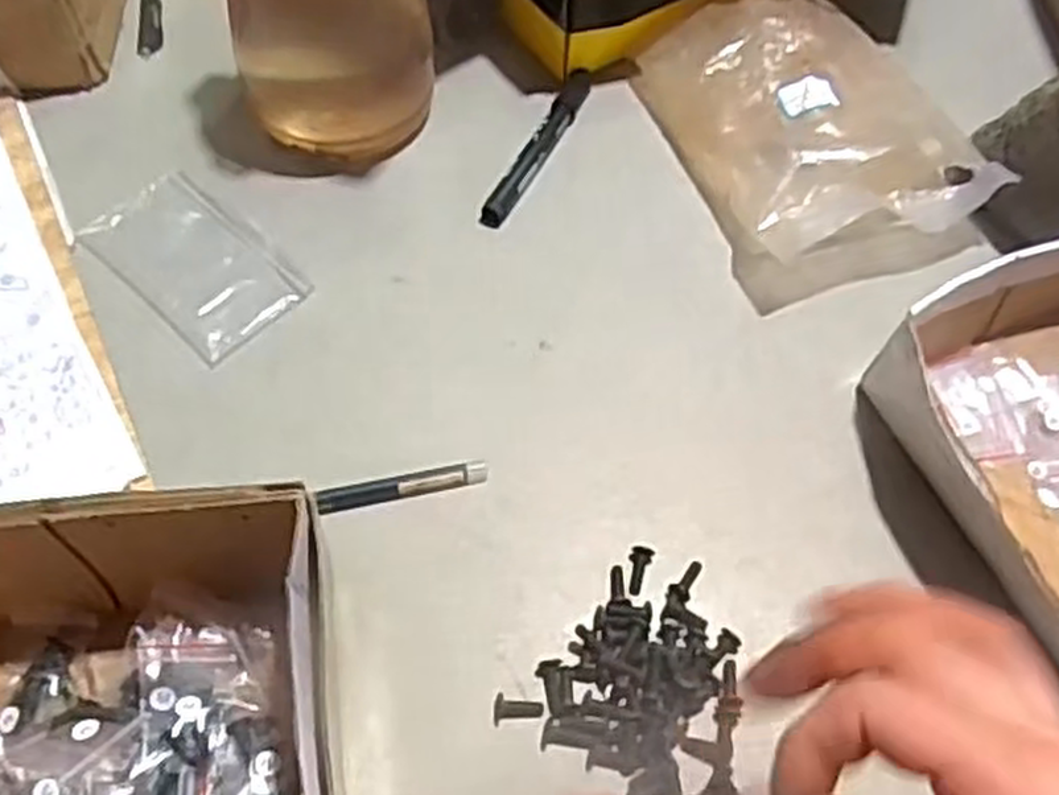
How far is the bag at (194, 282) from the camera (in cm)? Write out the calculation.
Edge pixels: (124, 202), (262, 330)
Real size parallel to the image plane ≈ 10.8 cm
Apparent size = √((262 - 124)² + (330 - 202)²) = 188 px
Focal length ≈ 1000 px
Distance from the camera = focal length · real size / apparent size = 1000 · 10.8 / 188 = 57.4 cm
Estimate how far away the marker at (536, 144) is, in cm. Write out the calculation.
Edge pixels: (588, 72), (486, 227)
Real size parallel to the image plane ≈ 11.6 cm
Apparent size = √((588 - 486)² + (227 - 72)²) = 186 px
Distance from the camera = focal length · real size / apparent size = 1000 · 11.6 / 186 = 62.4 cm
